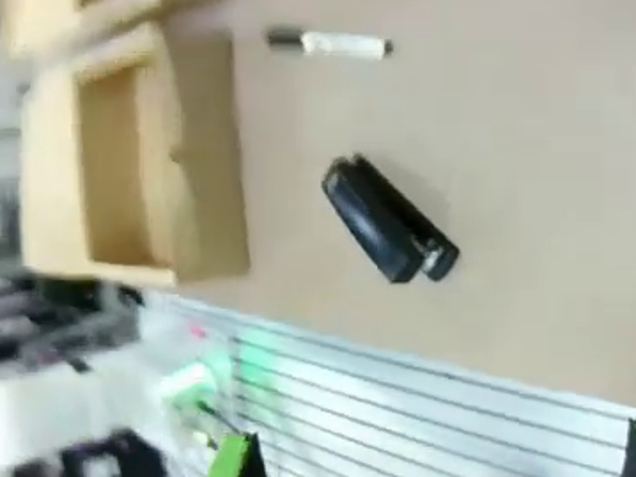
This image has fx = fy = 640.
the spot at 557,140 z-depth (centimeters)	40
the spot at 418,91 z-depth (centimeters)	47
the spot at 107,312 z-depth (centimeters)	252
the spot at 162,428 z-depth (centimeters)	92
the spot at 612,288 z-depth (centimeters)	39
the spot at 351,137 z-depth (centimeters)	53
